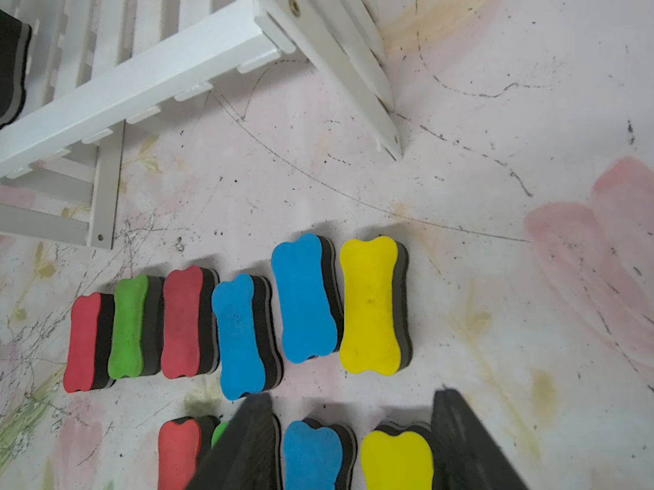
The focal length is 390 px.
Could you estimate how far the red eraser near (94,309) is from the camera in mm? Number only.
327
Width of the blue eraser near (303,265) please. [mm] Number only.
39
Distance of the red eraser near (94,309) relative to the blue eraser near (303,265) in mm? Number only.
203
